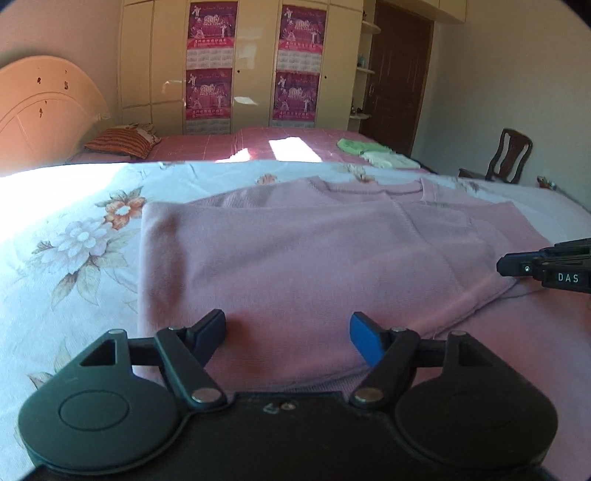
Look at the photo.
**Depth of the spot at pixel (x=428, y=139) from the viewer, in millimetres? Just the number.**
2901

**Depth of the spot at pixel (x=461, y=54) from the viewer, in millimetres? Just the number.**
1973

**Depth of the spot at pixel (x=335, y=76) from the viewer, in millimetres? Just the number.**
2035

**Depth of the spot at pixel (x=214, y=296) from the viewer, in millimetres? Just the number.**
168

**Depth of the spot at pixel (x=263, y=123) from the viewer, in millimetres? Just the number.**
2163

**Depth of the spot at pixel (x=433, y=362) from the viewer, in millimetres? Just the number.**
86

